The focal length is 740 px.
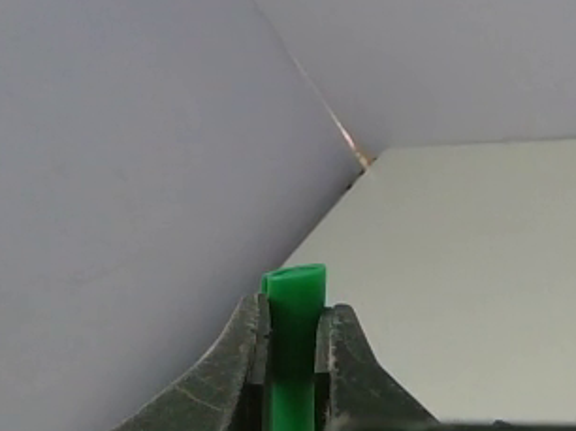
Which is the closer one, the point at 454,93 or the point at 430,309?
the point at 430,309

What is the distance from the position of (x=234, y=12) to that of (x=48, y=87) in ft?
0.817

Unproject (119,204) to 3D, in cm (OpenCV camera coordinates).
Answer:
(-18.4, -1.2, 82.9)

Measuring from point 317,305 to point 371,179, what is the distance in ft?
2.643

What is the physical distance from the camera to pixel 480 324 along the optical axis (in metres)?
0.619

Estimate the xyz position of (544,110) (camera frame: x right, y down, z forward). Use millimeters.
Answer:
(267, -109, 753)

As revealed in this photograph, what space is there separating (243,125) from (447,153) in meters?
0.250

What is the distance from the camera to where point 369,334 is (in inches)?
27.29

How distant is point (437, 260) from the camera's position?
72.4 cm

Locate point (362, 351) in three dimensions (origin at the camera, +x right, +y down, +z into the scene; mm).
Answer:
(11, 21, 113)

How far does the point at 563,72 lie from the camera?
0.702m

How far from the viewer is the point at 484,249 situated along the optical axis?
69.6 centimetres

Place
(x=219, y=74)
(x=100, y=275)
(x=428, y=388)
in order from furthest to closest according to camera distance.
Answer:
(x=219, y=74) > (x=100, y=275) > (x=428, y=388)

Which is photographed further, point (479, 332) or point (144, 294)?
point (144, 294)

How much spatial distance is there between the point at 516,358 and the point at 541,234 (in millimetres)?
148

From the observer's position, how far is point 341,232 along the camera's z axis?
0.877m

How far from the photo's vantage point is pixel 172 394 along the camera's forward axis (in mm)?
96

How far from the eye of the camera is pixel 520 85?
2.462 feet

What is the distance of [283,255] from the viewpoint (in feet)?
3.156

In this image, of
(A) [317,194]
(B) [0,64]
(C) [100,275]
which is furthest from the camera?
(A) [317,194]

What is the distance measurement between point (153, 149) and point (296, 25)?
23.3 cm

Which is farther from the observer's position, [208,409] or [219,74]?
[219,74]

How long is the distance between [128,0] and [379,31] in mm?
277
